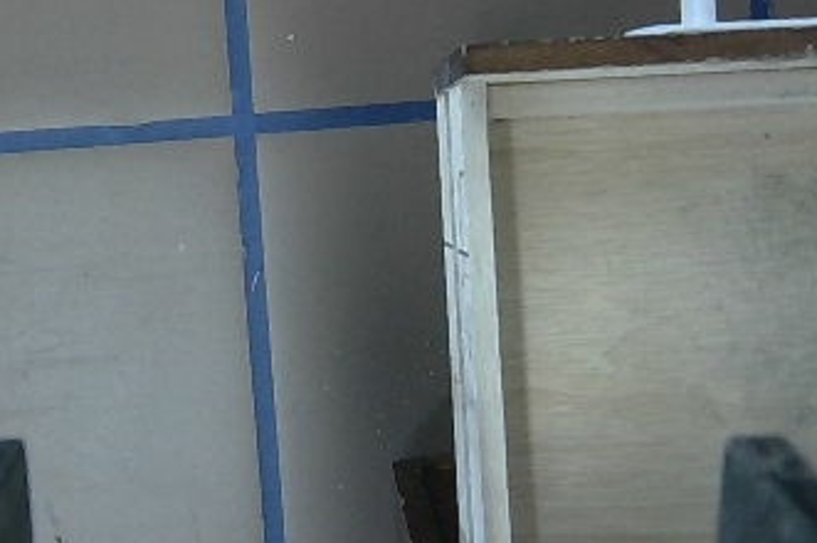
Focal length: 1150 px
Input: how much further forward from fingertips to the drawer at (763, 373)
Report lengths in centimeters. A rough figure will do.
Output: 24
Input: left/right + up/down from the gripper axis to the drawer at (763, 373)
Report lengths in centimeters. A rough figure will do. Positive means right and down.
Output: +15, +9
